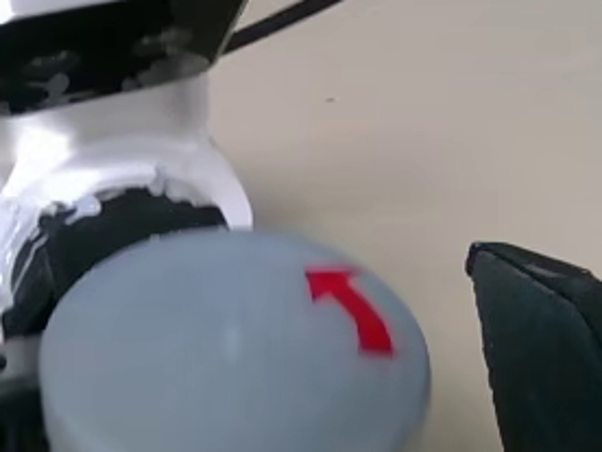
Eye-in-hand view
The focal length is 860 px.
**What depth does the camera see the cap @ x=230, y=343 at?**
107mm

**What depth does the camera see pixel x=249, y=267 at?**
118mm

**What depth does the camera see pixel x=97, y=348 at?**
106mm

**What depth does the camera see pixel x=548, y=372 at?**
107mm

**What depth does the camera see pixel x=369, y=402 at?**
101mm

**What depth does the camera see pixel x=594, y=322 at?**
101mm

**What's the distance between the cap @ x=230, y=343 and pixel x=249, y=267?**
15mm

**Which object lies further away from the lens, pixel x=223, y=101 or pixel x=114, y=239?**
pixel x=223, y=101

